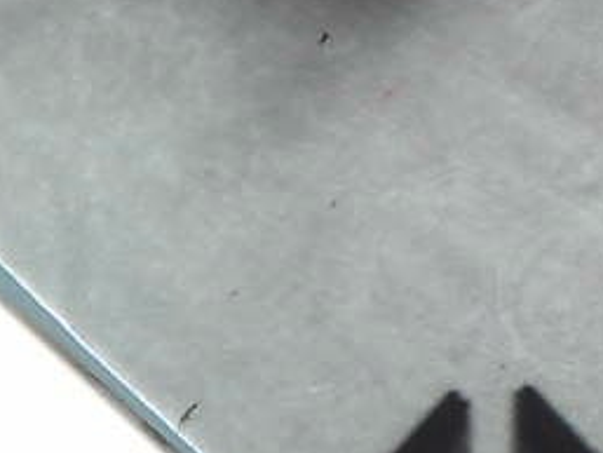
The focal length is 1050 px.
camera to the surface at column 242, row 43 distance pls Roughly 45.7 centimetres
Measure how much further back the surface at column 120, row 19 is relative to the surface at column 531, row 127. Roughly 11.2 centimetres
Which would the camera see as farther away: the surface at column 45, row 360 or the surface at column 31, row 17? The surface at column 31, row 17
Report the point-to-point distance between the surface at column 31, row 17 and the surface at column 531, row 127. Roughly 25.7 centimetres
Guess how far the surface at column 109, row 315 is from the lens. Roughly 43.2 centimetres
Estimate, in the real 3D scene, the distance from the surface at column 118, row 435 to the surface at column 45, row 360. Roughly 4.9 centimetres
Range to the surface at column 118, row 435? Roughly 40.9 centimetres
